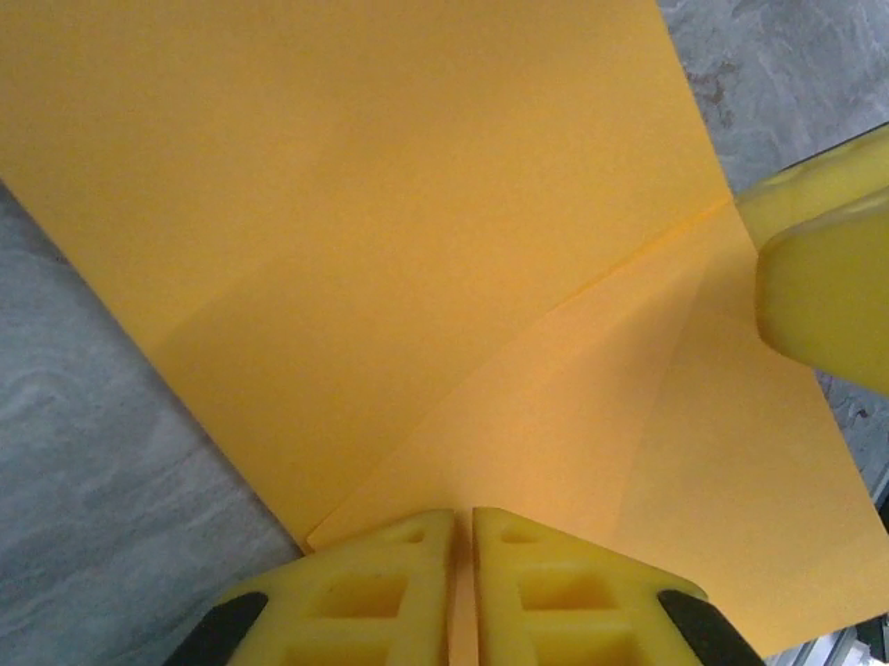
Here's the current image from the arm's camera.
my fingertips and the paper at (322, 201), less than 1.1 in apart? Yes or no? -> No
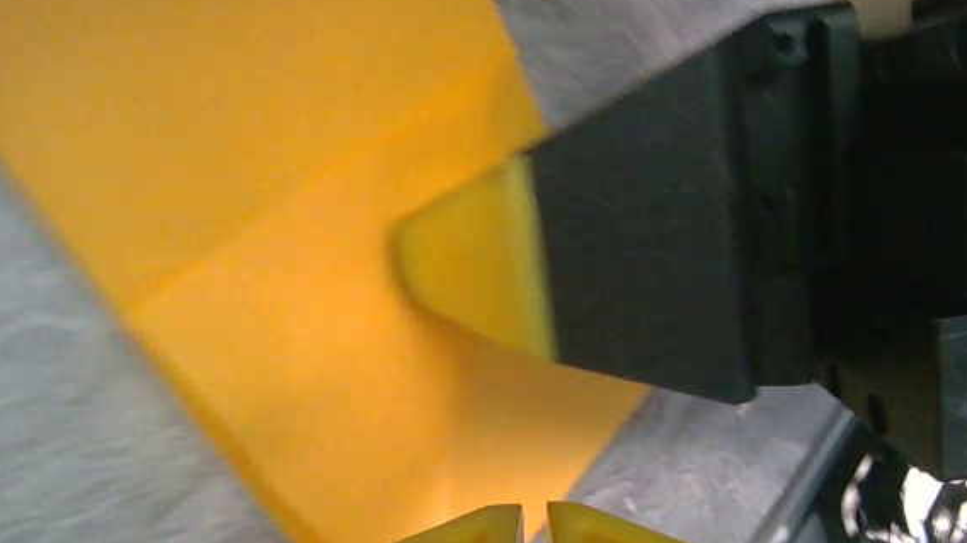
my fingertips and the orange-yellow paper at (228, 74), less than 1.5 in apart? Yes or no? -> No
